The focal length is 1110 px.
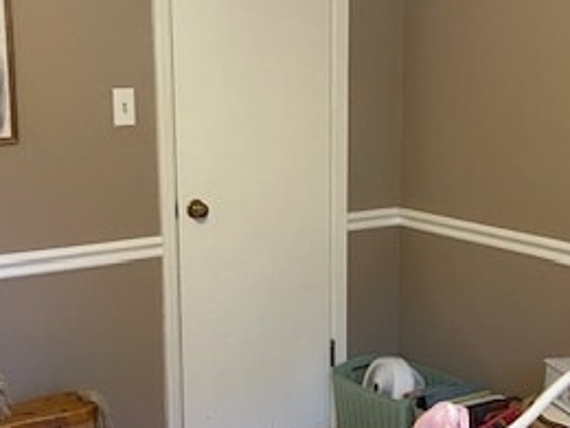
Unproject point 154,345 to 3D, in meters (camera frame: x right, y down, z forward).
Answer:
(-0.42, 0.42, 3.56)

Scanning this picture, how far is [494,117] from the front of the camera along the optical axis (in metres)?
3.58

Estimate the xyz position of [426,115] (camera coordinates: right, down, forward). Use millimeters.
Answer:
(493, -342, 3869)

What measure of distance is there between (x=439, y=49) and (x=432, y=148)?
1.11ft

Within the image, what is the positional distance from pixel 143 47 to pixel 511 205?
4.14 feet

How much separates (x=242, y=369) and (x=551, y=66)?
1419mm

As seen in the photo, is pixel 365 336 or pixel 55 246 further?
pixel 365 336

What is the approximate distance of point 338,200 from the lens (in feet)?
12.7

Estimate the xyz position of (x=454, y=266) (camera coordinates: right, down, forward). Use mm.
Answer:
(588, 183, 3822)

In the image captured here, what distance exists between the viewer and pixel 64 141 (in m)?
3.29

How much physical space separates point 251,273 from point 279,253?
0.13m

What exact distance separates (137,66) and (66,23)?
10.0 inches

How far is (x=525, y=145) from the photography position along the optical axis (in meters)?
3.48

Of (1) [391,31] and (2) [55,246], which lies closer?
(2) [55,246]

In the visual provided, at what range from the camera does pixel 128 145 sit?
341cm

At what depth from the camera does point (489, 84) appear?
3.59 m

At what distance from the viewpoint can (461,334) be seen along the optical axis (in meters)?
3.83

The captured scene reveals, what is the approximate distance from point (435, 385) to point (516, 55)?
117 centimetres

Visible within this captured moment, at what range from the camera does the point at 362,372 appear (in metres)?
3.95

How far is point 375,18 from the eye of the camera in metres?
3.87

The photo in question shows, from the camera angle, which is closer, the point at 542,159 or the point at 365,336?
the point at 542,159
